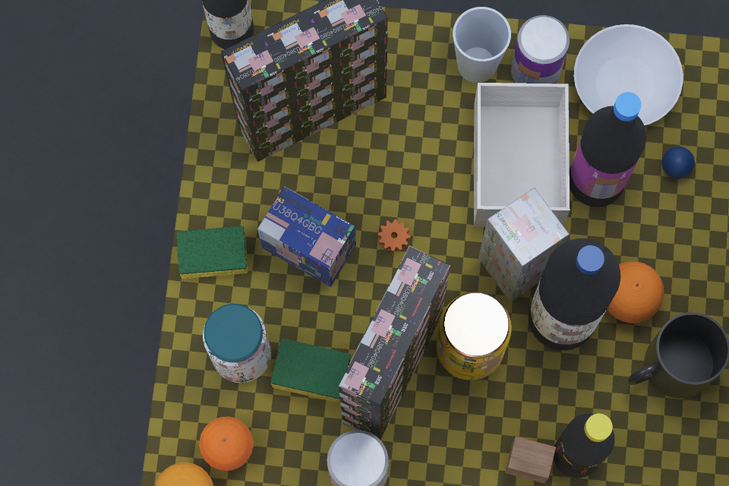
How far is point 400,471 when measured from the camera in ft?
7.291

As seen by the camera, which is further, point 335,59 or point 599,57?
point 599,57

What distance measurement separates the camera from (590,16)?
301.9cm

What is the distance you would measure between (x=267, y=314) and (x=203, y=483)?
24.4 cm

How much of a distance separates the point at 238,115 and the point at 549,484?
0.615m

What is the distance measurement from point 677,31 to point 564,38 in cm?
82.9

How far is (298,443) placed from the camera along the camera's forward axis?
2.232 m

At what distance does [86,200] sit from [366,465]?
1.008m

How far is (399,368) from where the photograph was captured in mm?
1985

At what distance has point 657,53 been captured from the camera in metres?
2.343

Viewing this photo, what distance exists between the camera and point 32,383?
2.864m

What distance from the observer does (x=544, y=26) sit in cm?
224.2

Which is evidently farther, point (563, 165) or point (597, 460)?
point (563, 165)

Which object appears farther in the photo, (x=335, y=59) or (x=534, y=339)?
(x=534, y=339)

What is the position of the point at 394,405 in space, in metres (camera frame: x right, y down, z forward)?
(0.037, 0.201, 2.181)

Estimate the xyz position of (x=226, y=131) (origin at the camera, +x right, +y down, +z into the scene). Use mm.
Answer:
(-183, -148, 2338)

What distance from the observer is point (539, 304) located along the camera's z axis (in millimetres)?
2137

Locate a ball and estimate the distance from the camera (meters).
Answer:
(678,162), 2.280 meters

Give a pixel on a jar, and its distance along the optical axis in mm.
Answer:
(473, 336), 2119 mm
